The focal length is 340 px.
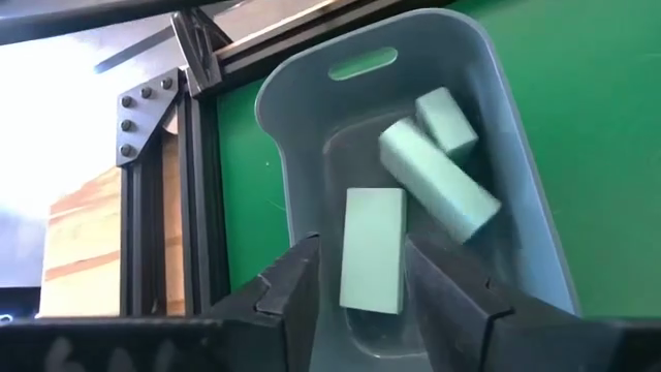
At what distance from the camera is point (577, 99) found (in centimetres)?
16.0

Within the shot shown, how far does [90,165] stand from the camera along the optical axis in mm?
279

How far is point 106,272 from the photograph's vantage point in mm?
243

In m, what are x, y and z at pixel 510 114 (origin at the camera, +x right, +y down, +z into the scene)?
(0.061, -0.026, 0.114)

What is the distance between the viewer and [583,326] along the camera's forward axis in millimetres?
40

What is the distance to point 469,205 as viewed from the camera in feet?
0.437

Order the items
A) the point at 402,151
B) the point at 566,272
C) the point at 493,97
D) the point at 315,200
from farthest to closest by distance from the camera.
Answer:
the point at 315,200 > the point at 402,151 > the point at 493,97 > the point at 566,272

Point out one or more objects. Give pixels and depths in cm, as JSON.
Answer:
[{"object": "pale mint-green block", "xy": [372, 248], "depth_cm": 16.0}, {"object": "grey tray", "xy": [516, 196], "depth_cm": 12.7}]

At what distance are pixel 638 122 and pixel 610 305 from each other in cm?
8.2

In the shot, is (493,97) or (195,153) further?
(195,153)

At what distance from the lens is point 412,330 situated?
0.162m

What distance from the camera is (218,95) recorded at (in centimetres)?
23.7

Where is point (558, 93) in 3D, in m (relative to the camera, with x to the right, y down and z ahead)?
(0.111, -0.047, 0.163)

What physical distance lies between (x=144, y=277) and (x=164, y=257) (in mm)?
17

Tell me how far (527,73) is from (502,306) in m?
0.152

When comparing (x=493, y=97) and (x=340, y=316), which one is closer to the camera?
(x=493, y=97)

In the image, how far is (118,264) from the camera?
0.241 metres
